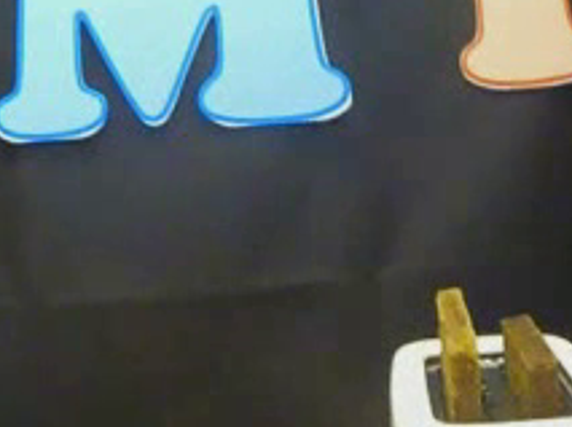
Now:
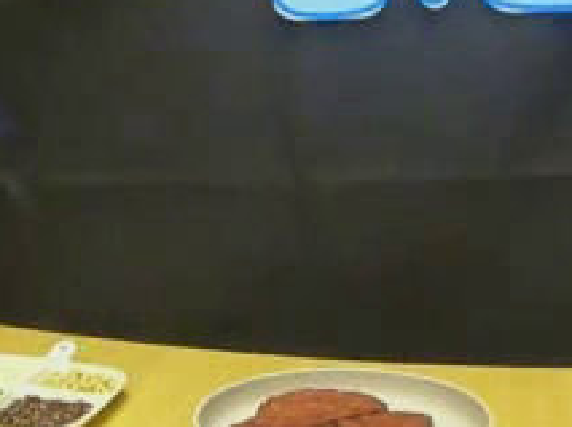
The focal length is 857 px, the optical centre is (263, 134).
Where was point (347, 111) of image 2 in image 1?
[73, 230]
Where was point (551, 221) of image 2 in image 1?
[284, 333]
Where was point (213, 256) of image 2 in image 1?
out of view
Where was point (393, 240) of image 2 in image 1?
[123, 357]
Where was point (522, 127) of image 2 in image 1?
[245, 239]
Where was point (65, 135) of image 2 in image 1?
out of view
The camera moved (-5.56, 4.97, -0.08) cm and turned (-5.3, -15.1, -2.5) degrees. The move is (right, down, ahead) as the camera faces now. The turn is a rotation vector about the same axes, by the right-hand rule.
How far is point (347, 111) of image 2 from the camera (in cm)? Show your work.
In image 1: (73, 230)
Lens distortion: too large to triangulate
Depth ≈ 81.8 cm
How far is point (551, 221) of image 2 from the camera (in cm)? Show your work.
In image 1: (284, 333)
Lens distortion: too large to triangulate
Depth ≈ 78.9 cm
